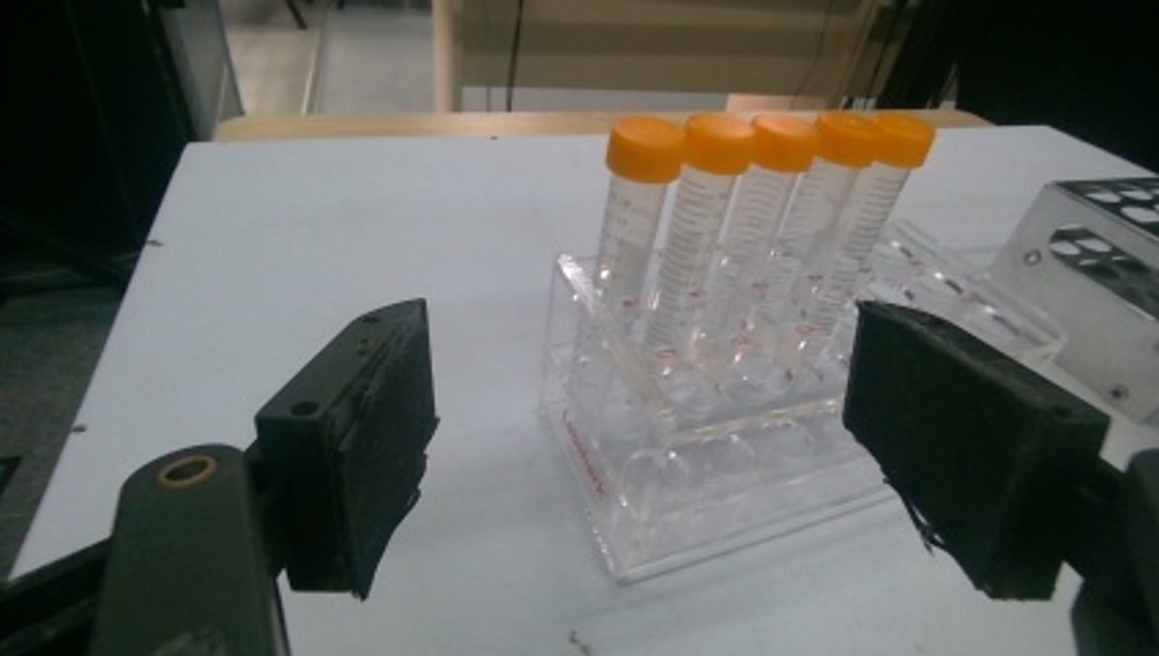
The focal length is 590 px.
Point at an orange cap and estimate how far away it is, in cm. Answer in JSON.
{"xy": [646, 143], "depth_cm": 15.4}
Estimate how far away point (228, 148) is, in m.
0.379
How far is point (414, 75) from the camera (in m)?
2.573
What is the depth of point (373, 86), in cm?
242.2
